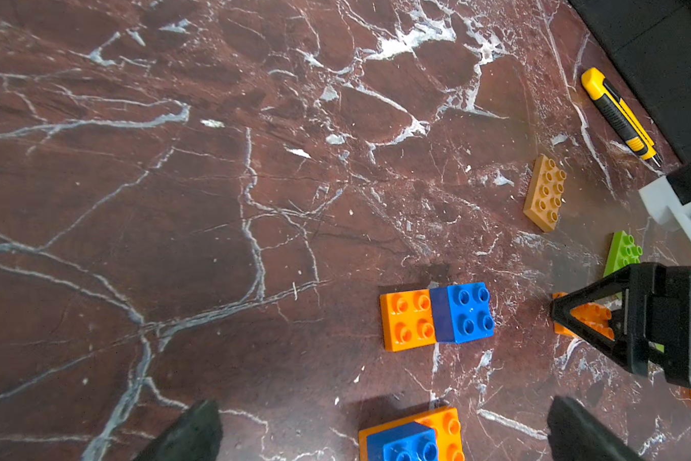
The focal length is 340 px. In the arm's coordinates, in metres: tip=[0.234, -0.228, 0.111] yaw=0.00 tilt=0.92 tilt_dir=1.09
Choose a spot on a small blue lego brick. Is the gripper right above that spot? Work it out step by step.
Small blue lego brick: pixel (402, 450)
Going straight down, the gripper lands at: (281, 379)
Offset right in the image ≈ 0.053 m
Offset up in the image ≈ -0.030 m
Image right, in the arm's axes = (cos(yaw), sin(yaw)) = (cos(0.00), sin(0.00)) = (1.000, 0.000)
Image up, in the arm's axes = (-sin(yaw), cos(yaw)) = (0.000, 1.000)
Move = offset right * image right + offset up * image up = 0.053 * (1.000, 0.000) + (-0.030) * (0.000, 1.000) = (0.053, -0.030) m
Goal = tip + move = (0.234, -0.228) + (0.053, -0.030) = (0.287, -0.258) m
Length of the move = sqrt(0.053^2 + (-0.030)^2) = 0.061 m
Lined up (within 0.02 m)? 0.061 >= 0.02, so no
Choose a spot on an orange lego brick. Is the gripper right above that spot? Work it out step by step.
Orange lego brick: pixel (406, 308)
Going straight down, the gripper lands at: (281, 379)
Offset right in the image ≈ 0.068 m
Offset up in the image ≈ 0.035 m
Image right, in the arm's axes = (cos(yaw), sin(yaw)) = (cos(0.00), sin(0.00)) = (1.000, 0.000)
Image up, in the arm's axes = (-sin(yaw), cos(yaw)) = (0.000, 1.000)
Move = offset right * image right + offset up * image up = 0.068 * (1.000, 0.000) + 0.035 * (0.000, 1.000) = (0.068, 0.035) m
Goal = tip + move = (0.234, -0.228) + (0.068, 0.035) = (0.302, -0.193) m
Length of the move = sqrt(0.068^2 + 0.035^2) = 0.076 m
Lined up (within 0.02 m)? 0.076 >= 0.02, so no
